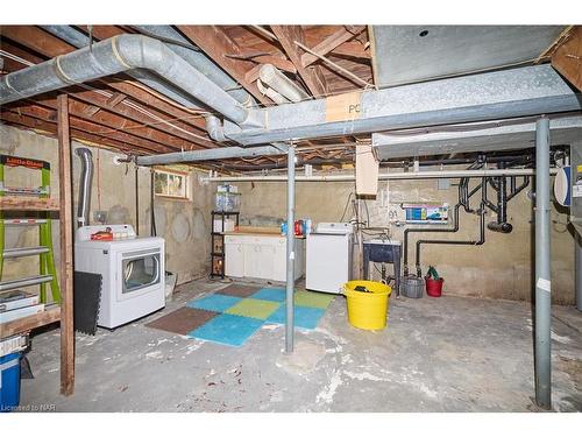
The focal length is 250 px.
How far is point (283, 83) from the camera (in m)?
1.84
